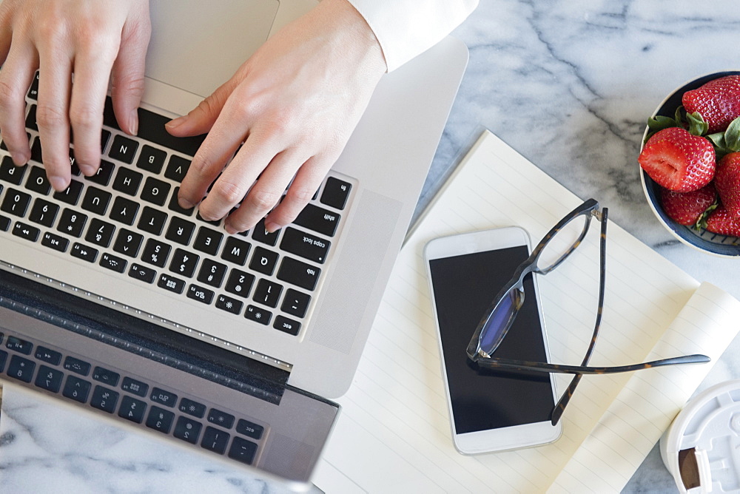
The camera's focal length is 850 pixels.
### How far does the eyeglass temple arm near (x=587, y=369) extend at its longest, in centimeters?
14.2 cm.

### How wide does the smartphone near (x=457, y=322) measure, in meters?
0.067 m.

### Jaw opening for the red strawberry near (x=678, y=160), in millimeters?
36 mm.

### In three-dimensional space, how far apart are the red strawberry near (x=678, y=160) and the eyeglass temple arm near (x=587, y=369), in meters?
0.137 m.

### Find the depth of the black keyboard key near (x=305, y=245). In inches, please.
19.2 in.

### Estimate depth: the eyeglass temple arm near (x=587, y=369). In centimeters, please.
52.0 cm.

